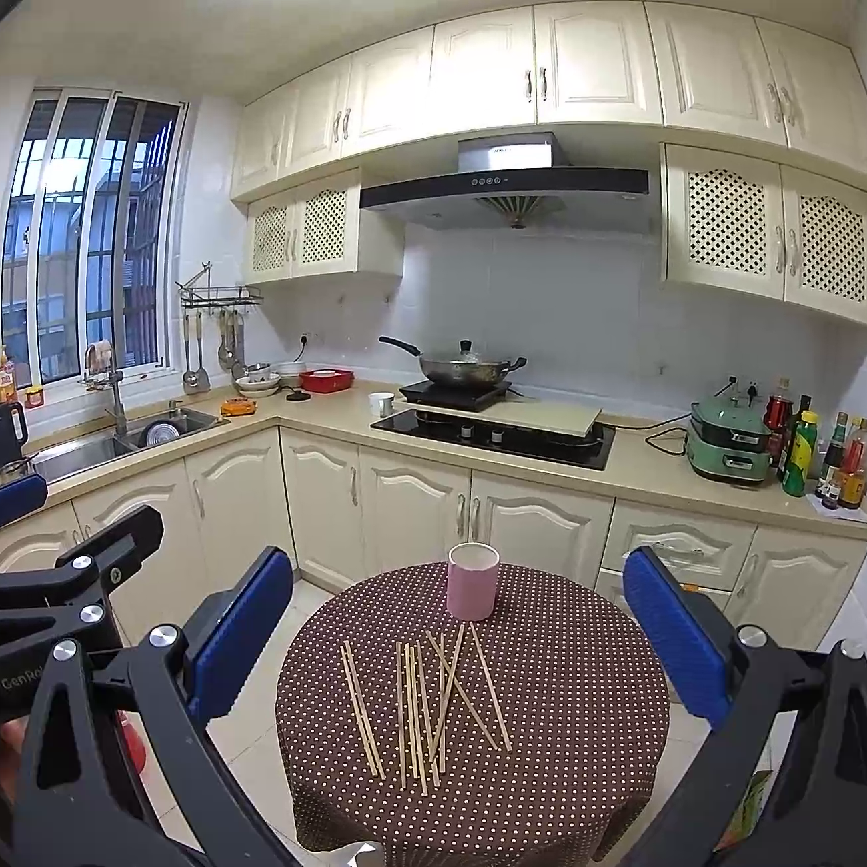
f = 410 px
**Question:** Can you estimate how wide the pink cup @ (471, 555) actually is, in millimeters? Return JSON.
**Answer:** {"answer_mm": 75}

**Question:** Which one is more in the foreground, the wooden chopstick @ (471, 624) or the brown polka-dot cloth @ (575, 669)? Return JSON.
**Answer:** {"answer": "brown polka-dot cloth"}

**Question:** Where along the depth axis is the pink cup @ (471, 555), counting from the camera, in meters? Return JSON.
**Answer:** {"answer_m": 0.645}

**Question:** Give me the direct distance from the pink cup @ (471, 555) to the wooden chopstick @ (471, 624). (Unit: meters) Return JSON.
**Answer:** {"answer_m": 0.114}

